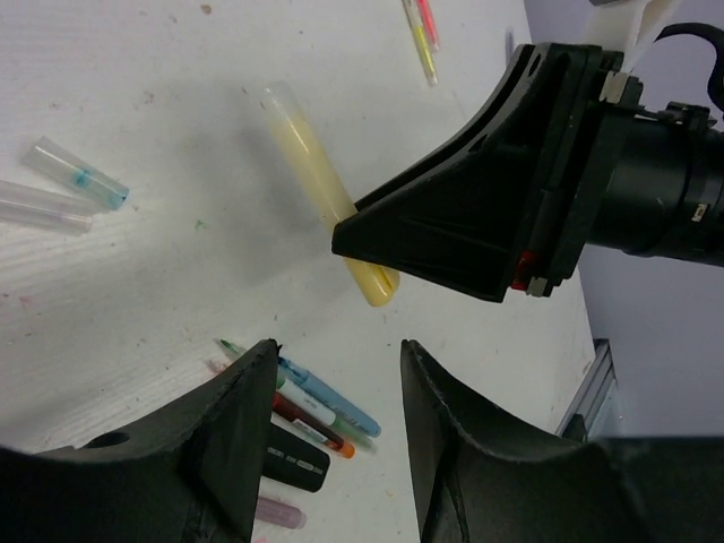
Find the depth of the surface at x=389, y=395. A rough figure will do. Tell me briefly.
Its depth is about 336 mm.
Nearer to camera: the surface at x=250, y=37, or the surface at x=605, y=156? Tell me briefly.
The surface at x=605, y=156 is nearer.
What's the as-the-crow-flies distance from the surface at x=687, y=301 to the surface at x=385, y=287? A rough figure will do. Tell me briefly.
It's about 644 mm.
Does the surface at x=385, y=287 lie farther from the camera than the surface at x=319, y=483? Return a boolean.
False
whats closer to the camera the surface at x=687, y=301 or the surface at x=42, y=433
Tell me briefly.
Looks like the surface at x=42, y=433.
